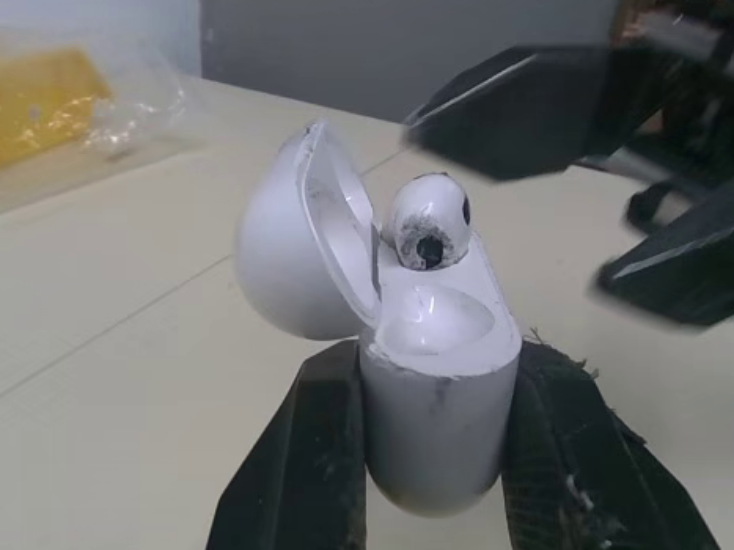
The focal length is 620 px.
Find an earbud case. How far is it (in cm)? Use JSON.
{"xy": [318, 272], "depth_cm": 7.6}
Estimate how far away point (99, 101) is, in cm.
52.7
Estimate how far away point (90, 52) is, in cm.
54.3
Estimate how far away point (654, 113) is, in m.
0.139
